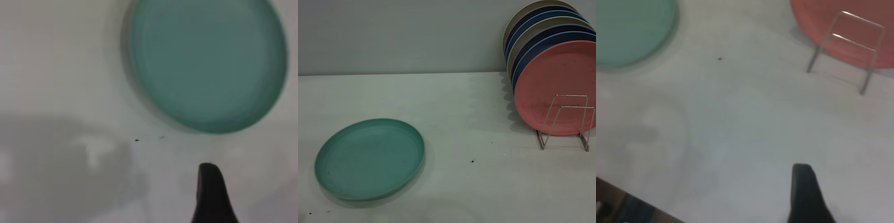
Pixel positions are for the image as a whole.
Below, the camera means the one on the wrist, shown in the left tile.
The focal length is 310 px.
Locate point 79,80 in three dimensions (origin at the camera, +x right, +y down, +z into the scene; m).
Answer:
(-0.072, -0.033, 0.323)

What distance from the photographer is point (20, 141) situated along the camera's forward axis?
0.983ft

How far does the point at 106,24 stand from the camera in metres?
0.339

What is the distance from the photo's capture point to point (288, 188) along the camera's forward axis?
1.277 ft

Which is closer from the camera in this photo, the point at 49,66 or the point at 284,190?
the point at 49,66

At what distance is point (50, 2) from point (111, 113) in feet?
0.424

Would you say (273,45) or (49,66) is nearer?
(49,66)

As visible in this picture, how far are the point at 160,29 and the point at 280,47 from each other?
0.167 metres

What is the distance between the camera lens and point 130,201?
0.326 m

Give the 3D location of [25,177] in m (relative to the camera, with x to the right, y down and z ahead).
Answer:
(-0.117, 0.063, 0.298)

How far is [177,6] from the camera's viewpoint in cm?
36.5

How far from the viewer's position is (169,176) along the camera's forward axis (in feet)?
1.124

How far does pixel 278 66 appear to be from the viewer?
403 mm

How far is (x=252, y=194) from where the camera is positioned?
1.223ft

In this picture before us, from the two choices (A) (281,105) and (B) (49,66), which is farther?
(A) (281,105)

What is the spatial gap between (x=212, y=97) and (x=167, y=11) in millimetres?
114

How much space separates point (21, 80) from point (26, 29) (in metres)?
0.052
